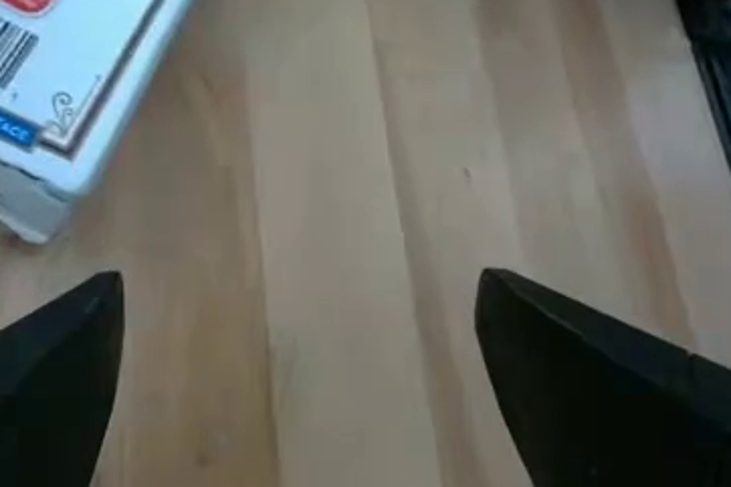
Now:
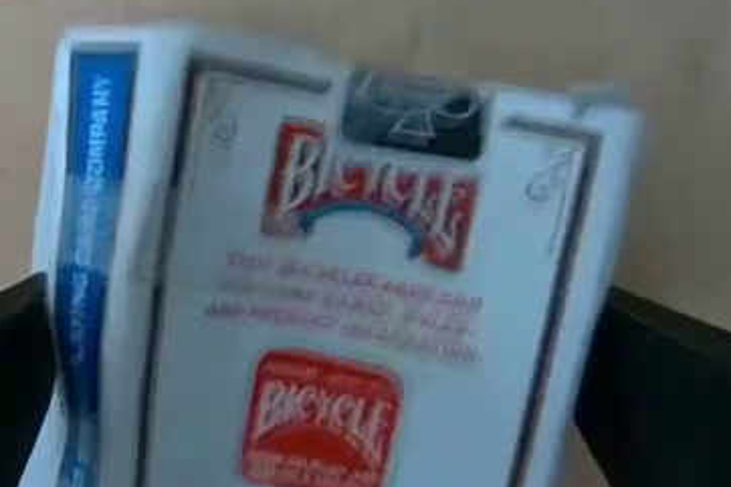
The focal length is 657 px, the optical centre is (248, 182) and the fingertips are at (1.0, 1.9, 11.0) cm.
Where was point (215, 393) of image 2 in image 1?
out of view
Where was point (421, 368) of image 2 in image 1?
out of view
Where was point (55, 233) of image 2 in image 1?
out of view
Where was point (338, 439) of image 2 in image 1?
out of view
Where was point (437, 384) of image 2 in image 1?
out of view
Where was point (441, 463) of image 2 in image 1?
[94, 4]
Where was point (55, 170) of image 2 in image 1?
out of view
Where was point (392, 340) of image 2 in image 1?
out of view
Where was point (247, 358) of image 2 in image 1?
out of view
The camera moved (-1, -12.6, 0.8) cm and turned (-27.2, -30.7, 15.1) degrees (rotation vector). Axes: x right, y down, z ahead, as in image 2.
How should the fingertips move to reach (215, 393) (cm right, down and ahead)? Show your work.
Same point in image 1: out of view, so can't triangulate
Estimated depth ~ 9.1 cm
Right of the camera = (x - centre x) * depth / focal length = (215 - 248) * 9.1 / 657 = -0.5 cm
Down from the camera = (y - centre y) * depth / focal length = (393 - 182) * 9.1 / 657 = 2.9 cm
Offset = (right, down, depth) - fingertips = (-0.5, 2.9, 9.1) - (1.0, 1.9, 11.0) = (-1.5, 1.0, -1.9) cm
Between the fingers? yes
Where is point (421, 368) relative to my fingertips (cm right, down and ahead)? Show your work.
Same point in image 1: out of view, so can't triangulate
Estimated depth ~ 9.0 cm
Right of the camera = (x - centre x) * depth / focal length = (421 - 248) * 9.0 / 657 = 2.4 cm
Down from the camera = (y - centre y) * depth / focal length = (368 - 182) * 9.0 / 657 = 2.5 cm
Offset = (right, down, depth) - fingertips = (2.4, 2.5, 9.0) - (1.0, 1.9, 11.0) = (1.4, 0.6, -2.0) cm
Between the fingers? yes
